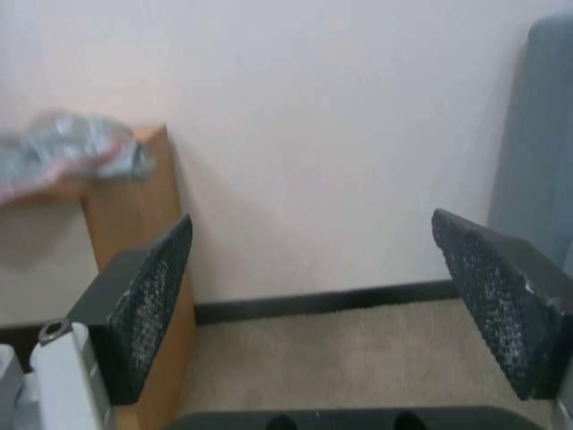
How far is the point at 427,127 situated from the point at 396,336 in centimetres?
42.3

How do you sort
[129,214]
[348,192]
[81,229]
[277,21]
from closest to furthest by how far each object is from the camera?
[81,229] → [129,214] → [277,21] → [348,192]

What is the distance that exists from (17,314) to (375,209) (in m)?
0.752

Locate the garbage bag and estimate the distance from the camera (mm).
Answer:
(65,150), 400 mm

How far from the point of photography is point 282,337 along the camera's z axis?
2.626 feet

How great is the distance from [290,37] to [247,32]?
0.096m

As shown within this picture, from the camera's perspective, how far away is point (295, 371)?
0.719 meters

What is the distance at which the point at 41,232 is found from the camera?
397 millimetres

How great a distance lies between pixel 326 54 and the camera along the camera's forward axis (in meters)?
0.665

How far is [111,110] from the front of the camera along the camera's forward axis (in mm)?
667

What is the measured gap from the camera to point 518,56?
27.21 inches

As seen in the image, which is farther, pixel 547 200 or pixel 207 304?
pixel 207 304

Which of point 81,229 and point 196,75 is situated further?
point 196,75

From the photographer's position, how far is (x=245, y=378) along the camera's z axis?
2.322 ft

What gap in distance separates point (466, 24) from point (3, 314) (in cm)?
97.6

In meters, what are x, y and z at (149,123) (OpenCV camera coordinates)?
(-0.329, -0.161, 0.684)

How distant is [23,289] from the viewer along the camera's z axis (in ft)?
1.382

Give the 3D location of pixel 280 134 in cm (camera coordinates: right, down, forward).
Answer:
(-1.9, -14.8, 71.3)
